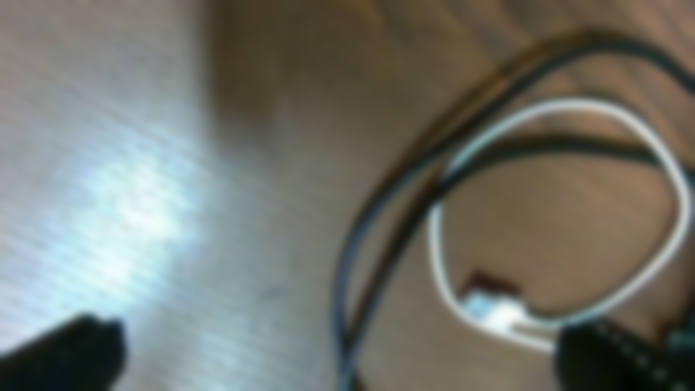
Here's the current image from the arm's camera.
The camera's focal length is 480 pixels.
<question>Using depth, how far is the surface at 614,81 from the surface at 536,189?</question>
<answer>0.051 meters</answer>
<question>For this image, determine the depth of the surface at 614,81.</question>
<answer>0.183 meters</answer>
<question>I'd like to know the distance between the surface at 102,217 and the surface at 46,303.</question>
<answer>0.041 meters</answer>
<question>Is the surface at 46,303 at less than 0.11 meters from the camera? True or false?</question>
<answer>false</answer>
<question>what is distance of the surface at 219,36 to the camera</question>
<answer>0.156 meters</answer>
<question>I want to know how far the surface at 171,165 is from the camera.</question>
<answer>0.169 meters</answer>
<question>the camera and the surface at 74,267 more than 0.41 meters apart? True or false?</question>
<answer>false</answer>
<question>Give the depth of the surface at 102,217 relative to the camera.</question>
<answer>0.171 meters</answer>
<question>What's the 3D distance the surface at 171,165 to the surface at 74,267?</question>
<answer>0.054 meters</answer>
